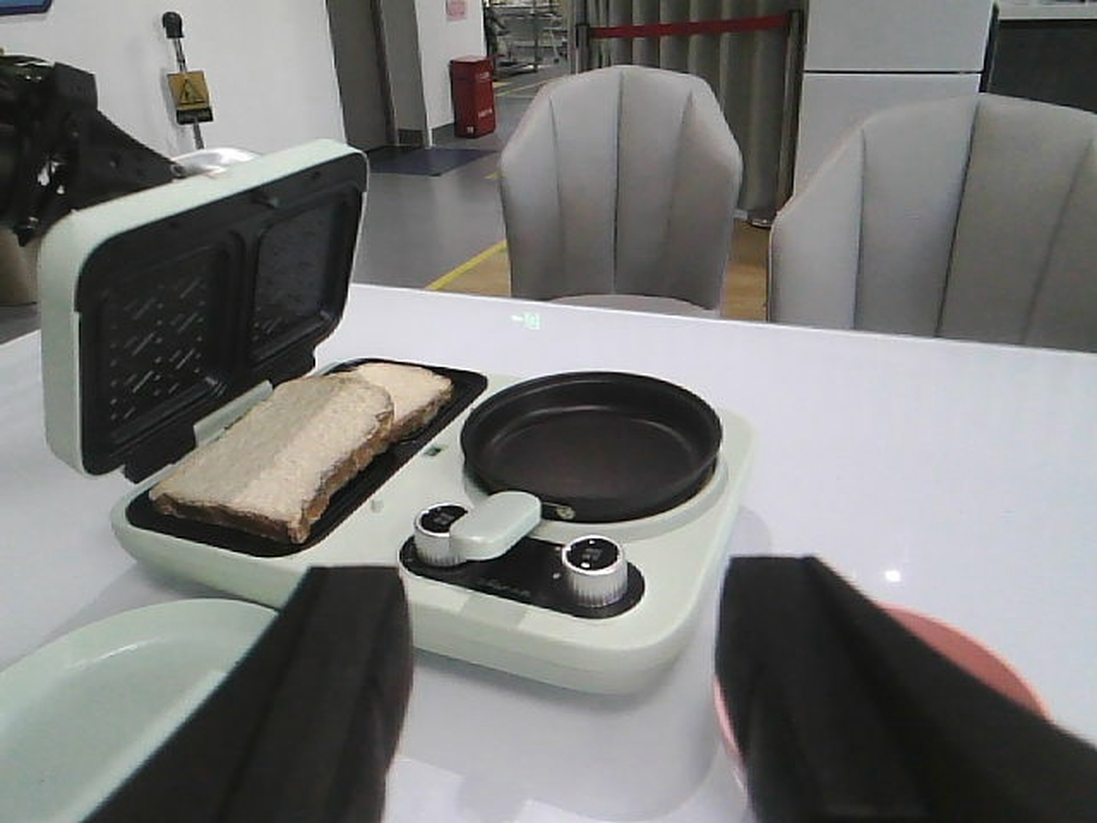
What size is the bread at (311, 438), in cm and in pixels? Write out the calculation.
Actual size: about 13.3 cm
Opposite edges: (217, 524), (372, 384)
Size in the image = sqrt((372 - 217)^2 + (524 - 384)^2) = 209 px
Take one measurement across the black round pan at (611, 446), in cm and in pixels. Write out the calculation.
Actual size: about 15.6 cm
Opposite edges: (463, 447), (719, 447)
Size in the image = 719 - 463 = 256 px
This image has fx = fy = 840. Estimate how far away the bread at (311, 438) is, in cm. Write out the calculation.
Depth = focal length * actual size / size in the image = 840 * 13.3 / 209 = 53.5 cm
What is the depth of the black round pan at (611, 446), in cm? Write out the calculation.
Depth = focal length * actual size / size in the image = 840 * 15.6 / 256 = 51.2 cm
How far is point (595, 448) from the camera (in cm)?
55.3
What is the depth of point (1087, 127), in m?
1.109
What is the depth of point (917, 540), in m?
0.544
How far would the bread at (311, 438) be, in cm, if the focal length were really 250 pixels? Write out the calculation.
Depth = focal length * actual size / size in the image = 250 * 13.3 / 209 = 15.9 cm
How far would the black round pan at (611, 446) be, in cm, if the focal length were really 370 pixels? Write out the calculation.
Depth = focal length * actual size / size in the image = 370 * 15.6 / 256 = 22.5 cm
